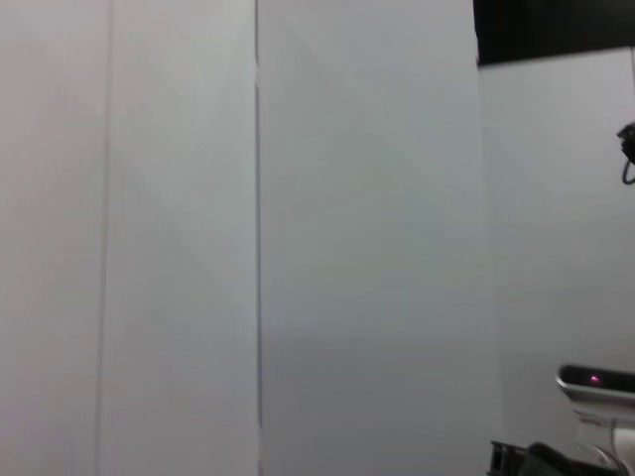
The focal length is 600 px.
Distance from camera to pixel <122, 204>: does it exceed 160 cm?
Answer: no
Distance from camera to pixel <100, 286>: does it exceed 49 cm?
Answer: yes
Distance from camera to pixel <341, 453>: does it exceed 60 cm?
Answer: yes
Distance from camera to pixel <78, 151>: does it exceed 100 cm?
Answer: no
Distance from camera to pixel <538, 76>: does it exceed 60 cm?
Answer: yes
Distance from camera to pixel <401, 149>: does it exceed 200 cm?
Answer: no
